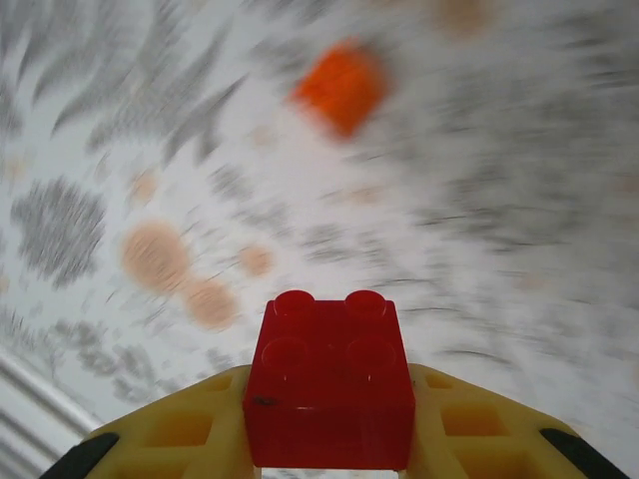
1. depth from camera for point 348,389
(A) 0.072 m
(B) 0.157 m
A
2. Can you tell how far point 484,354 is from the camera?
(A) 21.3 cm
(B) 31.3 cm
A
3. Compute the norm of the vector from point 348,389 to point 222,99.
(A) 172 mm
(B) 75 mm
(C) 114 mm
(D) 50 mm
A
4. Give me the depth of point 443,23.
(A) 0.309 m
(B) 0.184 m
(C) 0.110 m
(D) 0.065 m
B
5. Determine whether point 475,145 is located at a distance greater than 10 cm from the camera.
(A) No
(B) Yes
B
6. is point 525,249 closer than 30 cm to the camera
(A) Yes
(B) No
A
